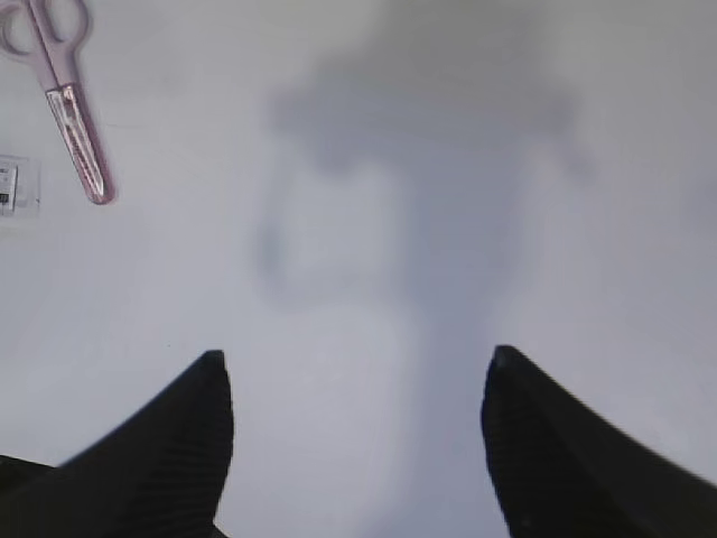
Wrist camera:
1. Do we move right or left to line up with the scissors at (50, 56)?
Left for the scissors at (50, 56).
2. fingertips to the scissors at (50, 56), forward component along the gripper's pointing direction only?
Close to 23.5 centimetres.
